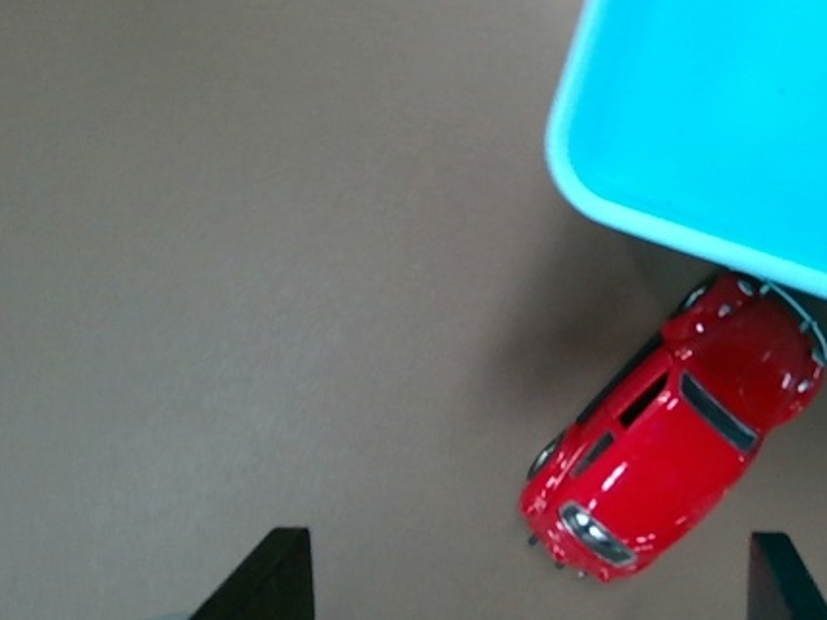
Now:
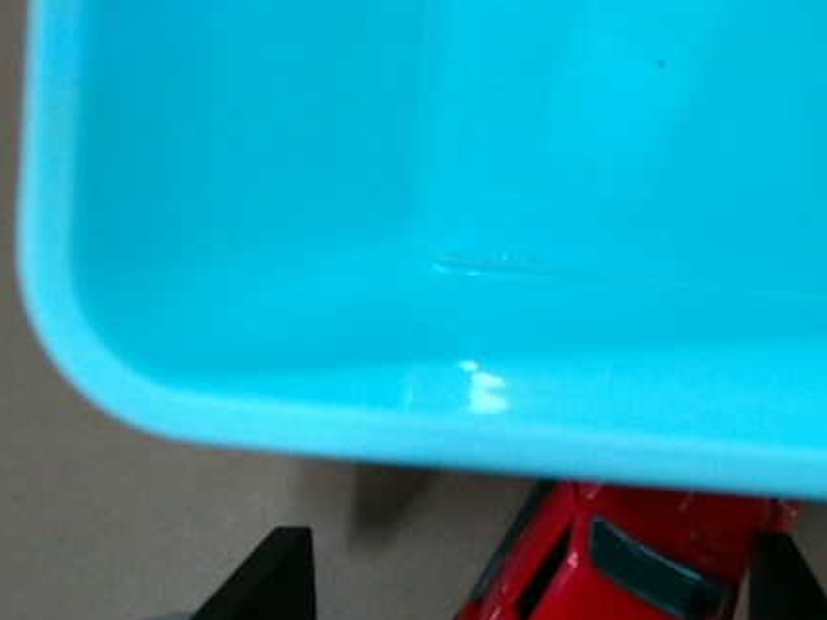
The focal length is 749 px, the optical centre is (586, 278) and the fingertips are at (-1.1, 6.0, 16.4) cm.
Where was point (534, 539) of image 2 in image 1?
[637, 380]
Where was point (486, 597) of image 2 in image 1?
[593, 416]
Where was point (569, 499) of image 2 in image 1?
[668, 358]
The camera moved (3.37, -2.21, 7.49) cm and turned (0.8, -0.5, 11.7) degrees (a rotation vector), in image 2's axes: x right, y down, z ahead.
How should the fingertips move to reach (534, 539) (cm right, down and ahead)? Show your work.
In image 1: (637, 380)
Lens distortion: small
With the camera's turn undone = (637, 380) rotated by (-0.8, 0.5, -11.7) degrees = (664, 378)
Shift in y = 378 − 539 = -161 px
Pixels from centre = 378 − 278 = 100 px
Depth = (focal length × move down − pixels from centre × move ahead) / shift = (749 × (-2.21) − 100 × 7.49) / (-161) = (-1655.29 − 749) / (-161) = -2404.29 / (-161) = 14.9 cm
Right of the camera = (x − centre x) × depth / focal length = (534 − 586) × 14.9 / 749 = -1.0 cm
Down from the camera = (y − centre y) × depth / focal length = (539 − 278) × 14.9 / 749 = 5.2 cm
From the fingertips = (right, down, depth) − fingertips = (-1.0, 5.2, 14.9) − (-1.1, 6.0, 16.4) = (0.1, -0.8, -1.5) cm
Would the fingertips close on that exact spot? yes
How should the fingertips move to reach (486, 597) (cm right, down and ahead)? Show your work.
In image 1: (593, 416)
Lens distortion: small
With the camera's turn undone = (593, 416) rotated by (-0.8, 0.5, -11.7) degrees = (629, 422)
Shift in y = 422 − 597 = -175 px
Pixels from centre = 422 − 278 = 144 px
Depth = (focal length × move down − pixels from centre × move ahead) / shift = (749 × (-2.21) − 144 × 7.49) / (-175) = (-1655.29 − 1078.56) / (-175) = -2733.85 / (-175) = 15.6 cm
Right of the camera = (x − centre x) × depth / focal length = (486 − 586) × 15.6 / 749 = -2.1 cm
Down from the camera = (y − centre y) × depth / focal length = (597 − 278) × 15.6 / 749 = 6.6 cm
From the fingertips = (right, down, depth) − fingertips = (-2.1, 6.6, 15.6) − (-1.1, 6.0, 16.4) = (-1.0, 0.6, -0.8) cm
Would the fingertips close on that exact spot? yes
